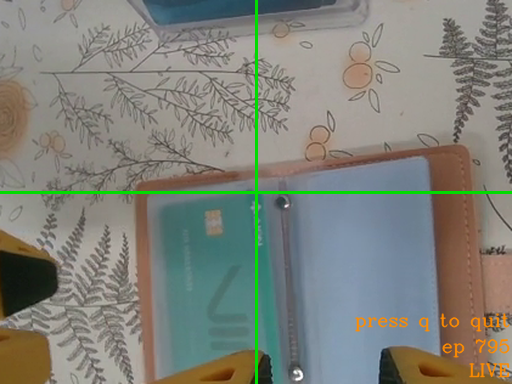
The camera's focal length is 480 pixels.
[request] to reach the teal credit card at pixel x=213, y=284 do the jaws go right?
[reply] no
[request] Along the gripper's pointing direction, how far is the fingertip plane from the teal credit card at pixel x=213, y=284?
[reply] ~10.5 cm
